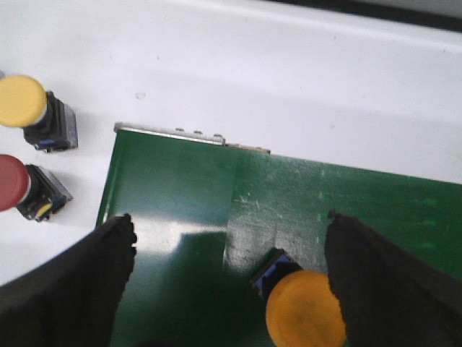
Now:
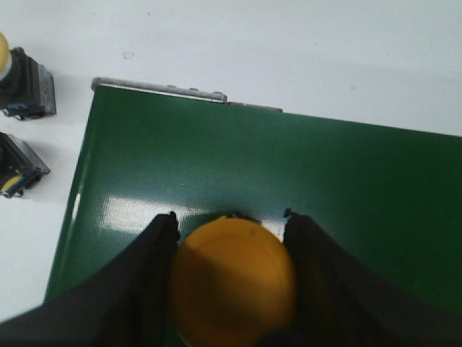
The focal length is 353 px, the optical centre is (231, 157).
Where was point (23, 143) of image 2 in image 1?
[50, 173]
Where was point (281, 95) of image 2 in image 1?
[271, 131]
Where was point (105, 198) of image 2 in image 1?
hidden
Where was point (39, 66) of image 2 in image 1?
[65, 106]
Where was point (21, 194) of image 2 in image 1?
[47, 218]
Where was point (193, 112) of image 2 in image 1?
[198, 153]
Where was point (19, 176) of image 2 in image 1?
[51, 204]
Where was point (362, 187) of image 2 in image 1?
[335, 216]
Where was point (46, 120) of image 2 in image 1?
[69, 152]
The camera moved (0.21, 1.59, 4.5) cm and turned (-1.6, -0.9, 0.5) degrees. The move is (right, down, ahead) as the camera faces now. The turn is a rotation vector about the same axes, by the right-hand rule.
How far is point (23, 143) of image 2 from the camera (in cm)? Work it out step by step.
Match in image 1: (50, 173)
Lens distortion: small
Corrected for the turn = (50, 173) rotated by (1.6, 0.9, -0.5) degrees = (57, 165)
Parallax in x = 57 - 23 = 34 px
Pixels from centre = 57 - 231 = -174 px
Depth = (focal length · move right - pixels from centre · move ahead) / parallax = (353 · 0.21 - (-174) · 4.5) / 34 = (74.13 - (-783)) / 34 = 857.13 / 34 = 25.2 cm
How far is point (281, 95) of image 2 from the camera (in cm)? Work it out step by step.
Match in image 1: (271, 131)
Lens distortion: small
Corrected for the turn = (271, 131) rotated by (1.6, 0.9, -0.5) degrees = (276, 121)
Parallax in y = 121 - 95 = 26 px
Pixels from centre = 121 - 157 = -36 px
Depth = (focal length · move down - pixels from centre · move ahead) / parallax = (353 · 1.59 - (-36) · 4.5) / 26 = (561.27 - (-162)) / 26 = 723.27 / 26 = 27.8 cm
